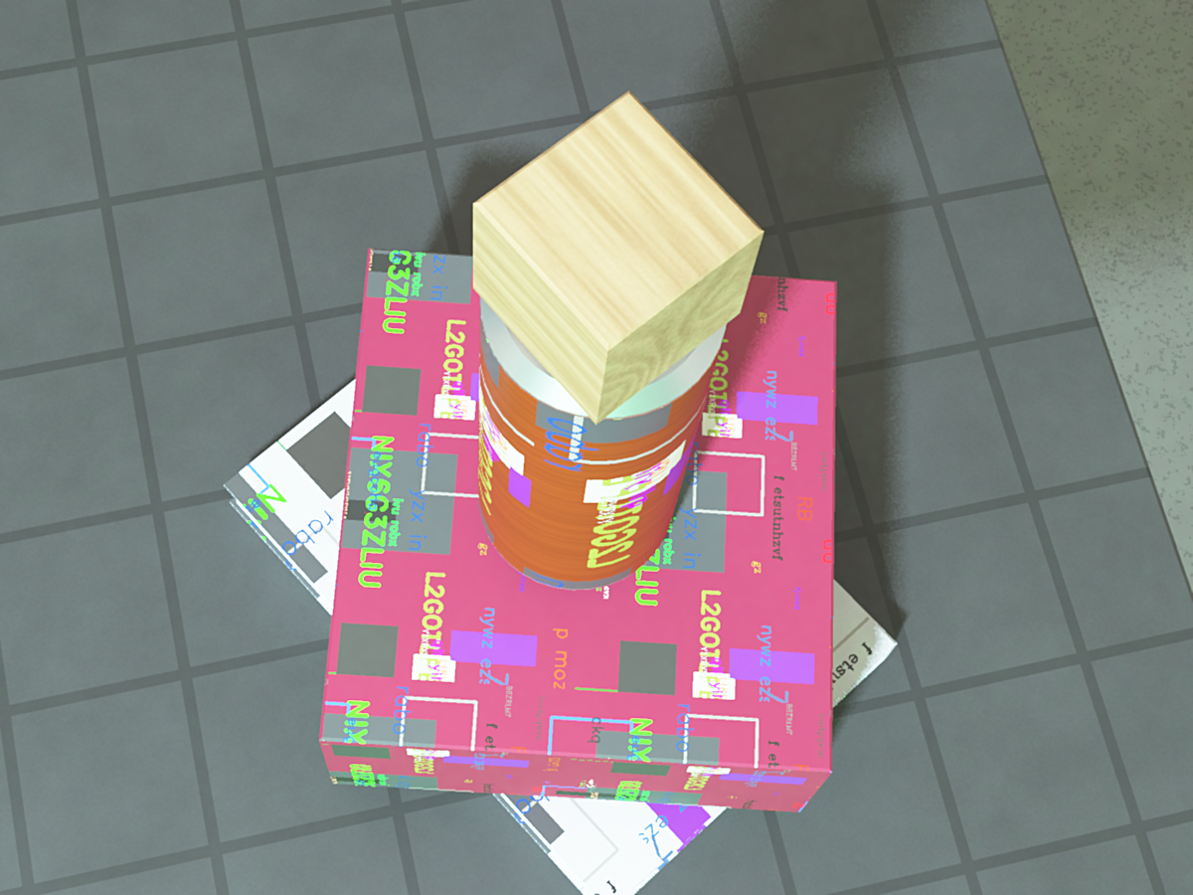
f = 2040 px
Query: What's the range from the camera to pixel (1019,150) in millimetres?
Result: 690
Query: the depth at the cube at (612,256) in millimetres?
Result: 392
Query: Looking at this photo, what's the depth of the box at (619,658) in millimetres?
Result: 543
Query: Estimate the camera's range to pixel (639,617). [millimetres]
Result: 548
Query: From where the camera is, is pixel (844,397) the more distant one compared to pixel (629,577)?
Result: Yes
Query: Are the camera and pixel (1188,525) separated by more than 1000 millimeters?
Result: Yes
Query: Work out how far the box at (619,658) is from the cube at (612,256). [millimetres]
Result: 178
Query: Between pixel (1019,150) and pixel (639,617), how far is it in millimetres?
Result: 243
